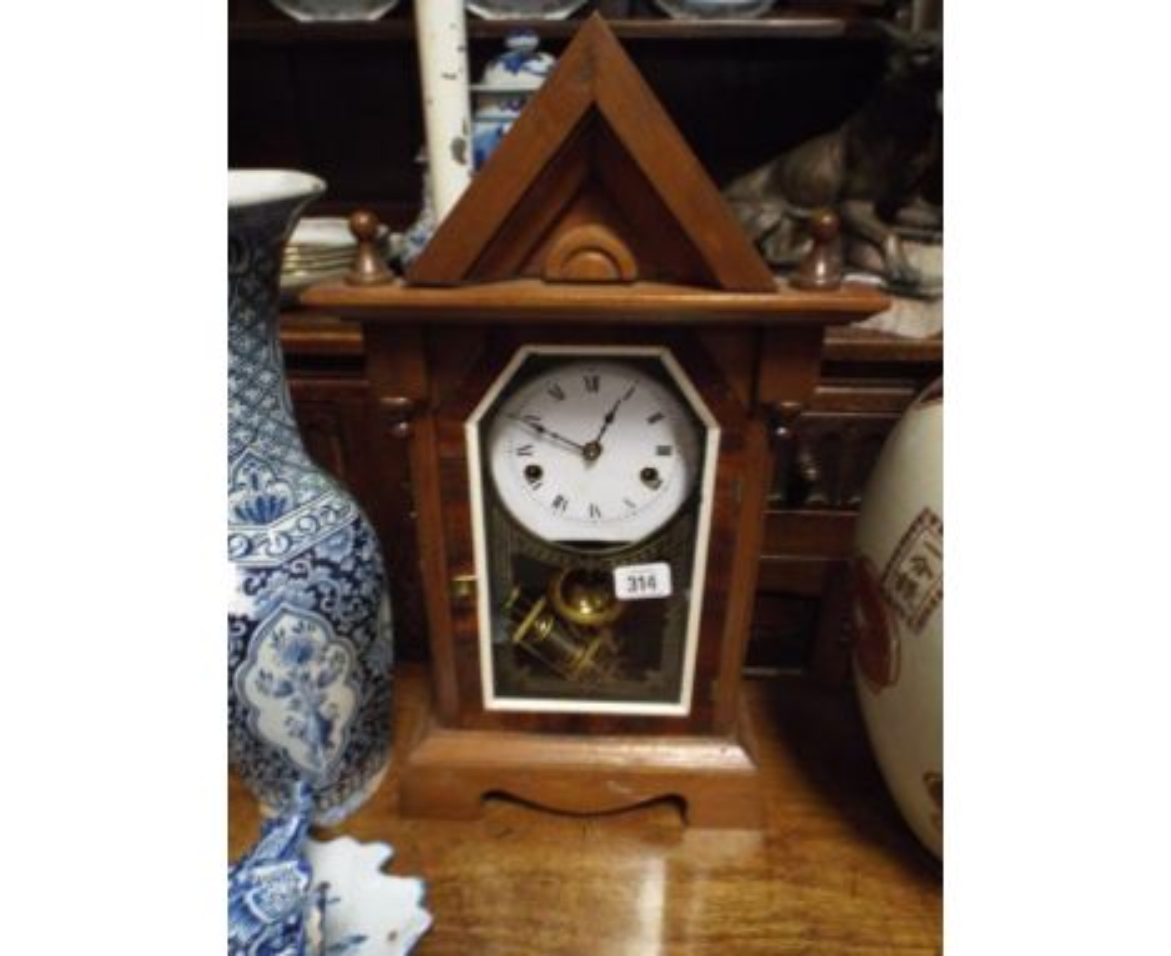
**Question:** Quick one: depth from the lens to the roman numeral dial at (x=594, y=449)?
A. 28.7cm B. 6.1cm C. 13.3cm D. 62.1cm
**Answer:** D. 62.1cm

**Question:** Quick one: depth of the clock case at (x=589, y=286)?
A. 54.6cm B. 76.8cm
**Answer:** A. 54.6cm

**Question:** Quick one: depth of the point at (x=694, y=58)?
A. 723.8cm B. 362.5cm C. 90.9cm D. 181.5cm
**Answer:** C. 90.9cm

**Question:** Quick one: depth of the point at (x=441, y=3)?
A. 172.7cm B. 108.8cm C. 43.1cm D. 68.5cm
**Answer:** D. 68.5cm

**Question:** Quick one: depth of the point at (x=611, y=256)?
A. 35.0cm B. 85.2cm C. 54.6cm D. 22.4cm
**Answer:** C. 54.6cm

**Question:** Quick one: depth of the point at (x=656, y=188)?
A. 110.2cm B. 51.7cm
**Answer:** B. 51.7cm

